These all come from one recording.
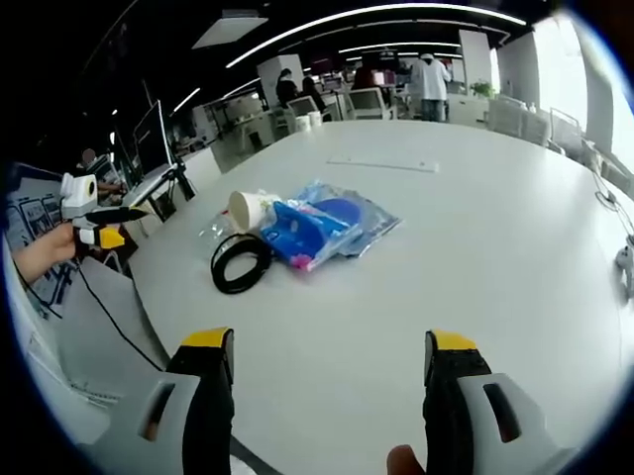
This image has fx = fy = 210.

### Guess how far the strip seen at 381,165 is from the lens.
49 centimetres

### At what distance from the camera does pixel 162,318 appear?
26 centimetres

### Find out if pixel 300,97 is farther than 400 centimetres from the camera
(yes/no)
no

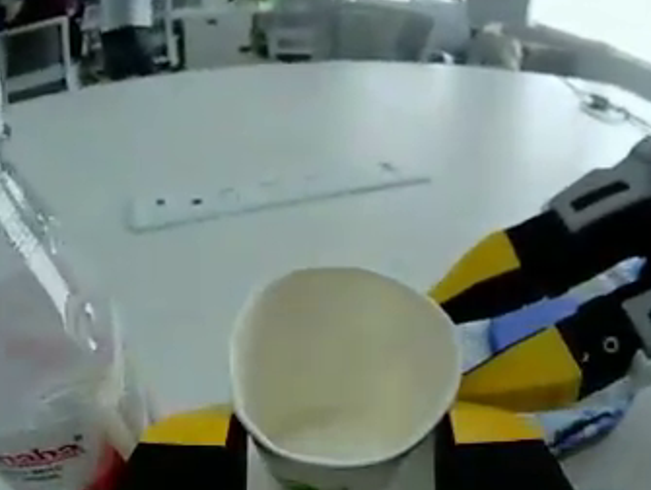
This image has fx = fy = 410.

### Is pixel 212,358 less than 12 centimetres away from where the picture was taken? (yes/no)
no

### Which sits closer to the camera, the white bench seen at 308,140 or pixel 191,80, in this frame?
the white bench seen at 308,140

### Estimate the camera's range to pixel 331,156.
44 centimetres

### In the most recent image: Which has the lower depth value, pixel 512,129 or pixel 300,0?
pixel 512,129

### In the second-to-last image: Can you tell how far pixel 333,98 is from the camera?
302 centimetres

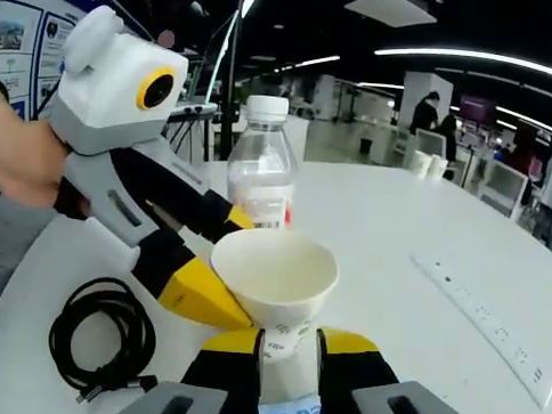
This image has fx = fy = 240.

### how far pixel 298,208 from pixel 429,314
27 centimetres

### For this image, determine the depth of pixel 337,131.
485 centimetres

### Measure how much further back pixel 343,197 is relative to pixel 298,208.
7 centimetres

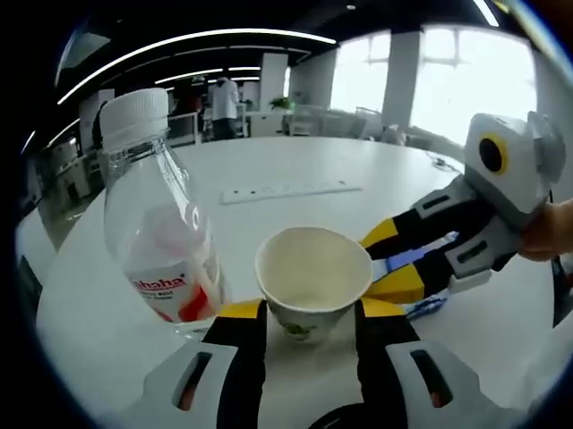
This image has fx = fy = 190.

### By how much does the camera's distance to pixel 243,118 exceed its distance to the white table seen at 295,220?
202 centimetres

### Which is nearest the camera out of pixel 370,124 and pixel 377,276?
pixel 377,276

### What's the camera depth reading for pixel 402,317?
8 centimetres

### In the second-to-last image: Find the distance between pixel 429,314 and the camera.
20 centimetres

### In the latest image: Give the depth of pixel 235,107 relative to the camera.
207 centimetres

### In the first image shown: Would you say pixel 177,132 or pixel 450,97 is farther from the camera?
pixel 177,132

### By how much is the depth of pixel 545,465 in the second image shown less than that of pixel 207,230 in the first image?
37 centimetres

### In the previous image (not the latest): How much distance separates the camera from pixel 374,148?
405 centimetres

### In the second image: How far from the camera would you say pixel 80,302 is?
7 centimetres

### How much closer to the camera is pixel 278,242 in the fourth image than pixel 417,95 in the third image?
407 centimetres

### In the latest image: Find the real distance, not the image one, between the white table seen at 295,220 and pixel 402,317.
23 centimetres

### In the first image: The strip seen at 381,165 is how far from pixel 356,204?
20 centimetres

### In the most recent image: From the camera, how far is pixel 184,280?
7 centimetres

